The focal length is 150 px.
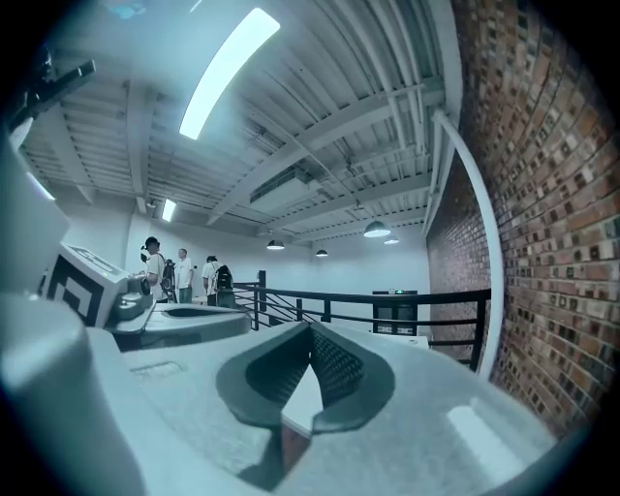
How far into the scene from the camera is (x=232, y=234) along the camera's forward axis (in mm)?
4680

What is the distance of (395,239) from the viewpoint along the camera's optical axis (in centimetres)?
459.0

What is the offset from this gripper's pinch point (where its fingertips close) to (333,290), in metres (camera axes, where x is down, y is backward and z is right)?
(1.874, -6.816, 1.085)

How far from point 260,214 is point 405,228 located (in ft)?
18.435

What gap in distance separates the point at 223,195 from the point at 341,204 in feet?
9.260

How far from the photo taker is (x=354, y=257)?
657.5cm

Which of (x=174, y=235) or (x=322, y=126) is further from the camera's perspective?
(x=174, y=235)

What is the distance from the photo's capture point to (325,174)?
226.1 centimetres

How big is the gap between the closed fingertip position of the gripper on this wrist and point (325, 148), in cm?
244.4

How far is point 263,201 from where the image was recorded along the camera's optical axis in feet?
9.307

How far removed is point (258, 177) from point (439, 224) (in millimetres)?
3769

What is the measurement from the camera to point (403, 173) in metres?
2.425

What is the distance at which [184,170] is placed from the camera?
1.977m

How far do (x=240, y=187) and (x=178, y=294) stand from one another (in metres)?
3.245

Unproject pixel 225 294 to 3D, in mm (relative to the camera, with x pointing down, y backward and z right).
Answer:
(671, -2021, -1326)

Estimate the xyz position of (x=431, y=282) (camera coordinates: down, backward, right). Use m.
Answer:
(1.166, -4.411, 4.377)

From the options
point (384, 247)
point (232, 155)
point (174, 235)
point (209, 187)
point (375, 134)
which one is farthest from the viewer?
point (384, 247)

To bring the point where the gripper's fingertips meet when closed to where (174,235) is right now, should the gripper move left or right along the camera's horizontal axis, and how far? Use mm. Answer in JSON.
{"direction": "left", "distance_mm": 3885}

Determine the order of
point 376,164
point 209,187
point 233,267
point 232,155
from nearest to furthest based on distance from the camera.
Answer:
point 232,155, point 376,164, point 209,187, point 233,267

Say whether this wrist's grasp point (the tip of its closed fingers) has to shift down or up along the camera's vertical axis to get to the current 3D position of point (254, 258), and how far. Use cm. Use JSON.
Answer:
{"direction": "down", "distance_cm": 23.6}

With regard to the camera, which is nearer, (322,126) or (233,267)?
(322,126)

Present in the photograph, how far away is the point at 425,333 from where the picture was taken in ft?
14.152

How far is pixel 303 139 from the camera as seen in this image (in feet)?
5.175

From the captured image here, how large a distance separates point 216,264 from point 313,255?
509.7 cm

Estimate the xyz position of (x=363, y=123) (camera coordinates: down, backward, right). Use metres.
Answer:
(-1.327, -1.201, 0.546)

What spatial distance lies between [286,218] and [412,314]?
6.400m

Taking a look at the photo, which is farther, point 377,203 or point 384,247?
point 384,247
